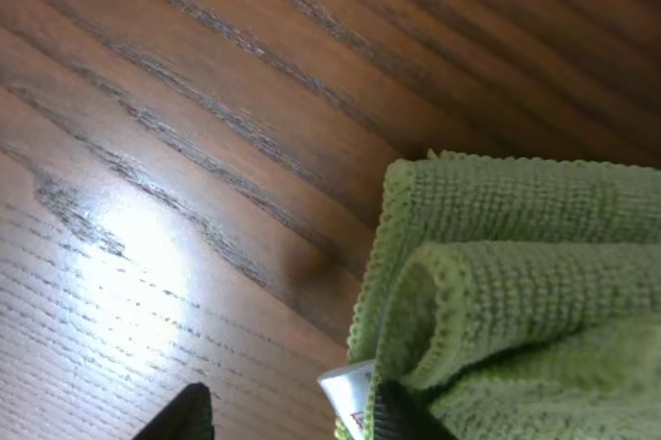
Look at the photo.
fingertips to the green fabric at (564, 263) under 100 millimeters?
A: Yes
B: No
A
Before approaching the tag at (346, 379), how far must I move horizontally and vertically to be lined up?
13 millimeters right, then 3 millimeters up
How far in front of the end effector tip, along its axis, is the tag at (346, 379)?
7 millimeters
